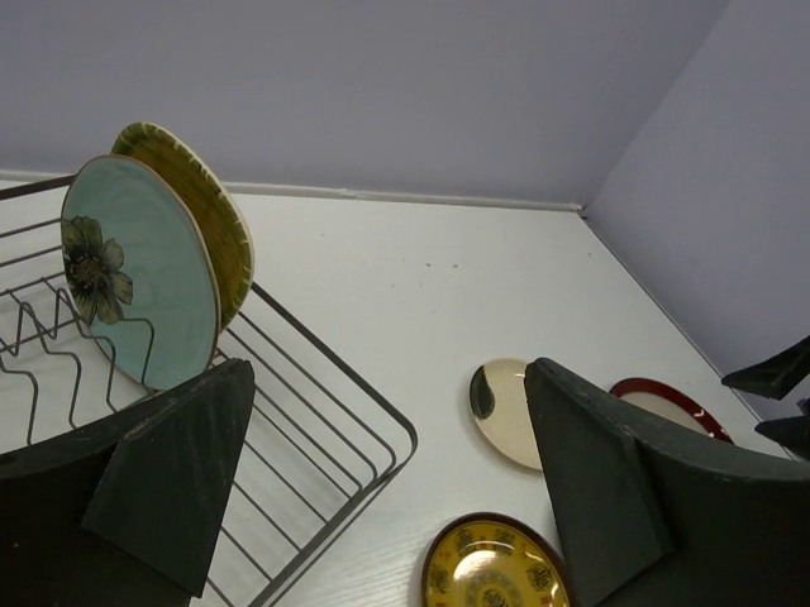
### Give the horizontal offset in the image from the fingertips to the dish rack at (327,443). [mm] A rough figure will do. Return JSON. Count right as positive.
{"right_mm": -72}

### Tell me how far the end effector's fingertips are from the teal plate at (139,275). [mm] A rough figure will do. Return JSON.
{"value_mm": 335}

### please estimate depth for the dish rack at (327,443)
[mm] A rough figure will do. Return JSON.
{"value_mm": 472}

